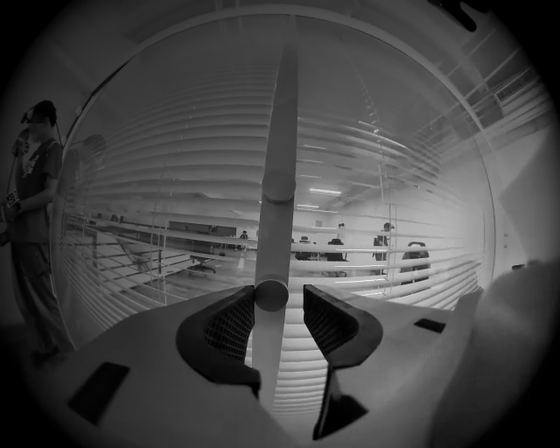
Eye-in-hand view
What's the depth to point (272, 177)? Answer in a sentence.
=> It's 112 millimetres away.
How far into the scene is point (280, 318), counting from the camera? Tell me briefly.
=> About 98 millimetres.
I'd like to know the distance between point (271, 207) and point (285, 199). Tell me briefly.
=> Somewhere around 14 millimetres.
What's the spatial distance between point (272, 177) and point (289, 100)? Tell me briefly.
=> Straight line: 114 millimetres.
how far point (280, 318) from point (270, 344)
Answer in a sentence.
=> That's roughly 31 millimetres.
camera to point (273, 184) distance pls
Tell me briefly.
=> Estimated at 112 millimetres.
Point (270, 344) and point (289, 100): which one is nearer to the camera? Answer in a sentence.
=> Point (270, 344) sits closer.
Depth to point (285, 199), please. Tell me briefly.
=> 111 millimetres.
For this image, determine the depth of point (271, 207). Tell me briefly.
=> 112 millimetres or so.
